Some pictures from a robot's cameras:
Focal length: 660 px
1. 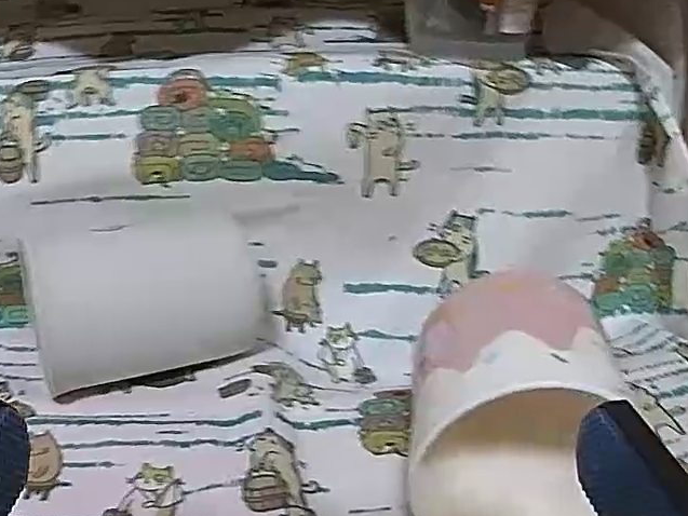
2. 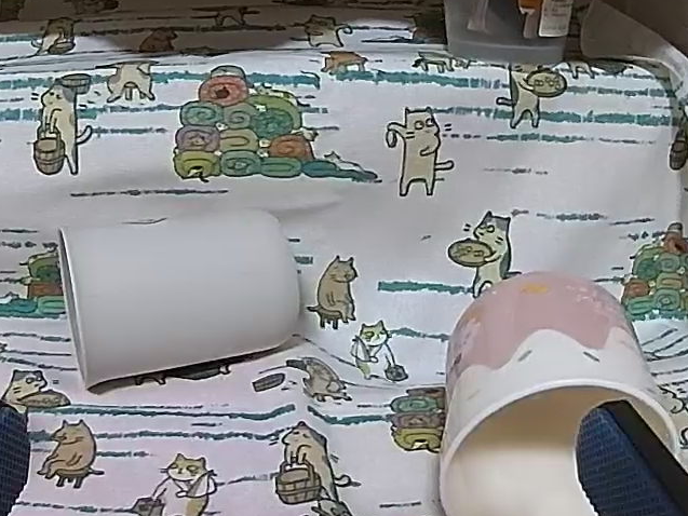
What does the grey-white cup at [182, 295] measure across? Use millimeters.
74 mm

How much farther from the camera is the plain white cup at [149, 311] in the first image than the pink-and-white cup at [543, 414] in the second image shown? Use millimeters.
57 mm

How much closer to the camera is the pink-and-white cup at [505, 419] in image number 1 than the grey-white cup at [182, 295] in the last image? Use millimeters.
65 mm

